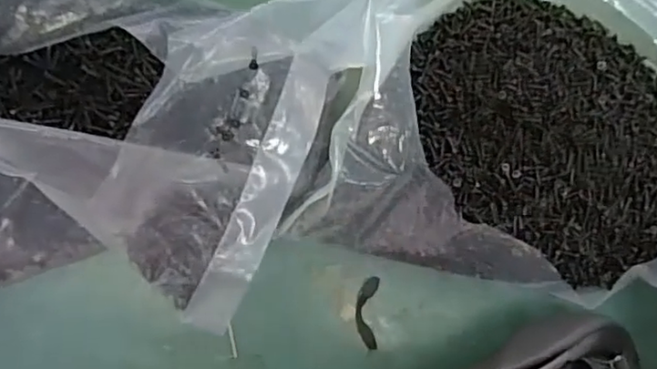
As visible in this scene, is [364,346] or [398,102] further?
[364,346]

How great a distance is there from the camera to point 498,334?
1.289 feet

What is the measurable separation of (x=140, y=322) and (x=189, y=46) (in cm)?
16.1

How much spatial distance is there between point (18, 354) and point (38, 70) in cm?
16.1

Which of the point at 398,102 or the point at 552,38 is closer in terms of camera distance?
the point at 398,102

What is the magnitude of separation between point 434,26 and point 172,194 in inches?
7.61

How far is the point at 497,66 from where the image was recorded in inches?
15.44

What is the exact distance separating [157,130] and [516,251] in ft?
0.738

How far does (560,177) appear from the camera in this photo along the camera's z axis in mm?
393

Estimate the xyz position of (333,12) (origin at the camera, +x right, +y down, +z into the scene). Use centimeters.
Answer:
(0.4, -9.5, 36.2)

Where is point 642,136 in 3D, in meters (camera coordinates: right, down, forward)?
(0.207, -0.031, 0.402)

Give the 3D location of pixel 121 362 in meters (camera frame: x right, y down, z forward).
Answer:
(-0.121, 0.106, 0.368)

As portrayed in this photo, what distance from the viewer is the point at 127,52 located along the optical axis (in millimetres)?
363

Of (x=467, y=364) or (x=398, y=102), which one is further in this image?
(x=467, y=364)

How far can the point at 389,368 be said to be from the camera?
39.1cm

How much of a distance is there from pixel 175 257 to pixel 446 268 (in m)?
0.165

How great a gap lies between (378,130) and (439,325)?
0.137 meters

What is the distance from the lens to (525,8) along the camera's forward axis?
15.98 inches

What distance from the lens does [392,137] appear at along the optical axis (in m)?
0.348

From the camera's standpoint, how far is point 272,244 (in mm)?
380

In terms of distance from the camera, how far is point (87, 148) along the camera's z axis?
351mm
